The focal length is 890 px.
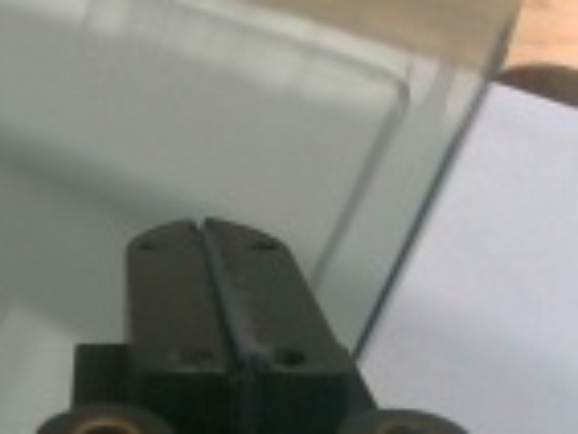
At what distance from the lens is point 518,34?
327mm

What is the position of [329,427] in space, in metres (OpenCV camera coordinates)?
(0.003, 0.019, 0.080)

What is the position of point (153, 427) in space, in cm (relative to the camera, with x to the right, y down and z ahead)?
(-1.1, 1.7, 7.2)

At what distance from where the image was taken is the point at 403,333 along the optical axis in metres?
0.23

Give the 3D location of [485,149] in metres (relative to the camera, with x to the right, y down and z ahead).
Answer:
(0.053, -0.019, 0.265)

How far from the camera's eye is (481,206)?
0.25 meters

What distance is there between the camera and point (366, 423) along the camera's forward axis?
0.08m

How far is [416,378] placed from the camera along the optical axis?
8.57 inches

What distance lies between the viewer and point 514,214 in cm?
25.1

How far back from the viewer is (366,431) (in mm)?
75

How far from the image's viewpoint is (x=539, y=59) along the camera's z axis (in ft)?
1.05

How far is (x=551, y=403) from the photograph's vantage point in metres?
0.22
